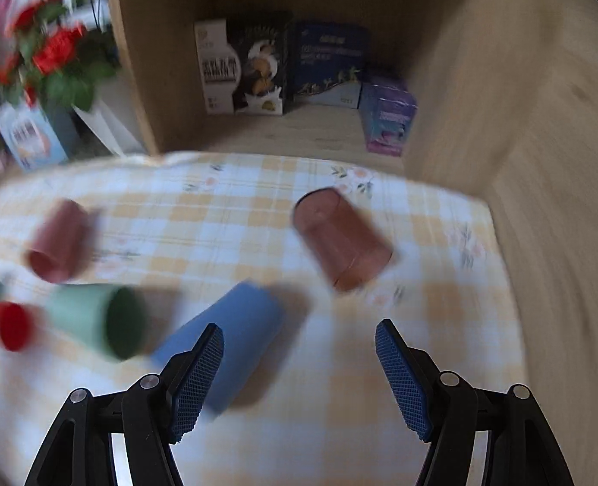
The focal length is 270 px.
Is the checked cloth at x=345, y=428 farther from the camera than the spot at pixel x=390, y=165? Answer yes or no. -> no
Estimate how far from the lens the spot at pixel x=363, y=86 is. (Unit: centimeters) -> 48.4 cm
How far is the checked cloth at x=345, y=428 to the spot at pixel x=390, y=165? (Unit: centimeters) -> 40.3 cm
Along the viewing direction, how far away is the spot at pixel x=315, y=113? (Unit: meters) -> 0.528 m
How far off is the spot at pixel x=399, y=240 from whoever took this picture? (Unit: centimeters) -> 30.9 cm
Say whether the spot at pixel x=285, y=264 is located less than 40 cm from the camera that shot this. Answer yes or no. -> yes
